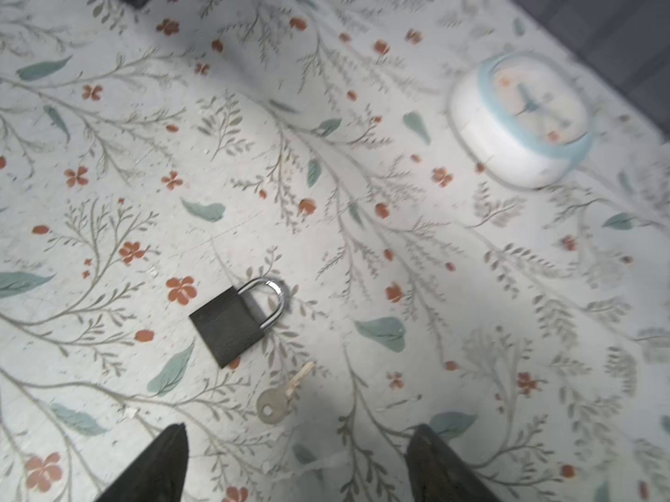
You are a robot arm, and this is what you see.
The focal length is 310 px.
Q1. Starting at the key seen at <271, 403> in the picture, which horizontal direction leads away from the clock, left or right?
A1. left

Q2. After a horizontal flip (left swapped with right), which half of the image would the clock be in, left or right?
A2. left

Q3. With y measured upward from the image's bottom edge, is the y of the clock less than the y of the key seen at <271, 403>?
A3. no

